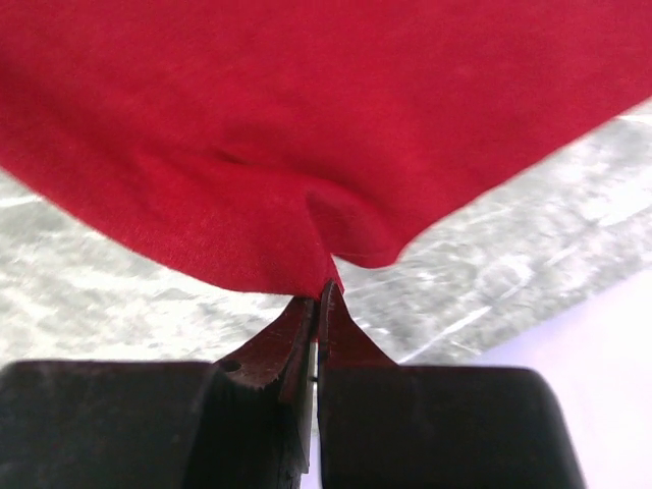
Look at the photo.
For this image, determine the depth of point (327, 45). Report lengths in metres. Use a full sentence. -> The camera sees point (327, 45) at a depth of 0.151 m.
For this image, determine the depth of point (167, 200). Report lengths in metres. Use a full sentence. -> The camera sees point (167, 200) at a depth of 0.170 m.
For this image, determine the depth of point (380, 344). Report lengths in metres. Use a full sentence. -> The camera sees point (380, 344) at a depth of 0.249 m.
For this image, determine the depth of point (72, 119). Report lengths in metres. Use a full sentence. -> The camera sees point (72, 119) at a depth of 0.151 m.
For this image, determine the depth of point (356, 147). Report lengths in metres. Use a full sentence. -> The camera sees point (356, 147) at a depth of 0.176 m.
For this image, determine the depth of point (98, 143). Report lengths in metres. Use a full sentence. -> The camera sees point (98, 143) at a depth of 0.157 m.
